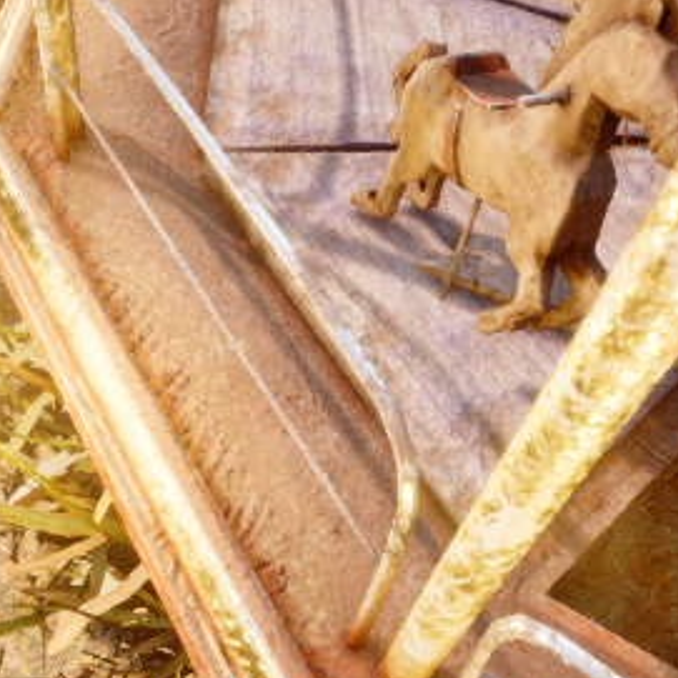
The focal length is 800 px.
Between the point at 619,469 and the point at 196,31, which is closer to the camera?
the point at 619,469

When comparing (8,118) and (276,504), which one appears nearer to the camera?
(276,504)

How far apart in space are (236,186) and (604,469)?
1.34 meters

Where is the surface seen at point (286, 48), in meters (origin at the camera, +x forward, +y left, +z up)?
(3.31, 0.21, 1.08)

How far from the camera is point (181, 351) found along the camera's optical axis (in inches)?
81.6

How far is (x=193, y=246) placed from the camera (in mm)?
2350

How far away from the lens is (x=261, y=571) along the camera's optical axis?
1.68 m

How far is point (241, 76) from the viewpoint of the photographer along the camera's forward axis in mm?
3128

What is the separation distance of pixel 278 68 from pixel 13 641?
2.52 metres

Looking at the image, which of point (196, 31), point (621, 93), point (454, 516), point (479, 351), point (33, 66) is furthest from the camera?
point (196, 31)

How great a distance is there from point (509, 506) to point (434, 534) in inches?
38.1

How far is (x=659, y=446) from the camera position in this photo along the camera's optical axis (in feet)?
7.54

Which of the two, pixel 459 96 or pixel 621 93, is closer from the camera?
pixel 621 93

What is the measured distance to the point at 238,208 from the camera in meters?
2.61

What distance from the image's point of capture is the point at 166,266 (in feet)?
7.47

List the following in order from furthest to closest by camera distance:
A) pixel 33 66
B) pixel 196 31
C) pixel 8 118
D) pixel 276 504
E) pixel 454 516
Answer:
pixel 196 31 → pixel 33 66 → pixel 8 118 → pixel 454 516 → pixel 276 504

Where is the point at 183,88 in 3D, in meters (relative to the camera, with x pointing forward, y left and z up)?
(3.04, 0.56, 0.87)

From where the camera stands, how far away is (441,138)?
216 centimetres

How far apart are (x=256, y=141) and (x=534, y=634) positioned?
7.18 ft

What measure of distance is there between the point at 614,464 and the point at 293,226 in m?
1.19

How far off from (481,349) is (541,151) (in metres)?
0.68

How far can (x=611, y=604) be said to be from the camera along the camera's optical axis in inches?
127

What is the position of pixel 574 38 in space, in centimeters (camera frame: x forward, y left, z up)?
(184, -49, 61)
